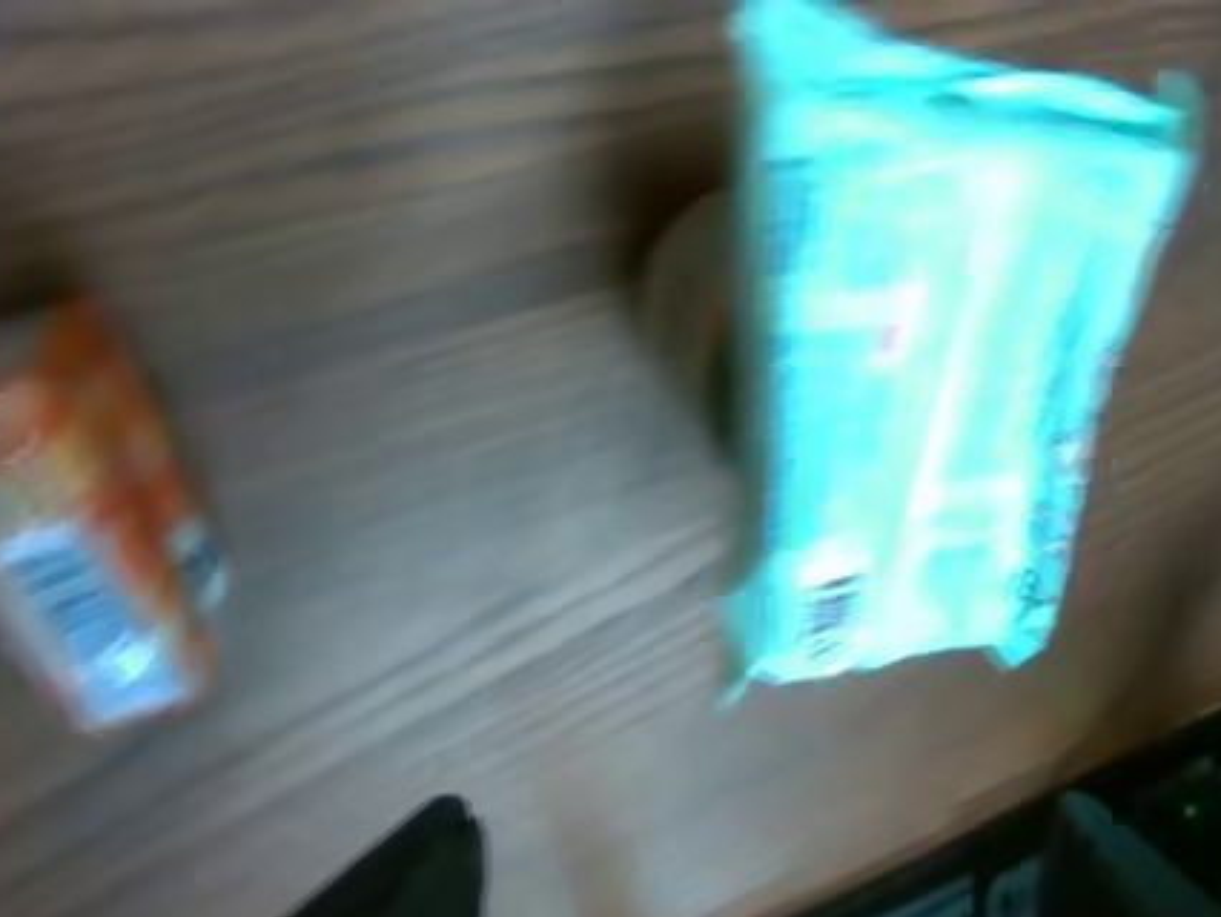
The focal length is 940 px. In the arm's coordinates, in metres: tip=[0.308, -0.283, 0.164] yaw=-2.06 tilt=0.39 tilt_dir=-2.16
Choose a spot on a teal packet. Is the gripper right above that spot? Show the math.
Teal packet: at (955, 373)
Where the gripper would land: (488, 352)
Offset right in the image ≈ 0.063 m
Offset up in the image ≈ 0.022 m, ignoring height (the point only appears below the landing spot because of the viewpoint)
Image right, in the arm's axes = (cos(yaw), sin(yaw)) = (cos(-2.06), sin(-2.06)) = (-0.470, -0.883)
Image up, in the arm's axes = (-sin(yaw), cos(yaw)) = (0.883, -0.470)
Move = offset right · image right + offset up · image up = 0.063 · (-0.470, -0.883) + 0.022 · (0.883, -0.470) = (-0.010, -0.066) m
Goal = tip + move = (0.308, -0.283) + (-0.010, -0.066) = (0.298, -0.349) m
Distance to move = √((-0.010)² + (-0.066)²) = 0.067 m
Lined up (within 0.02 m)? 0.067 ≥ 0.02, so no
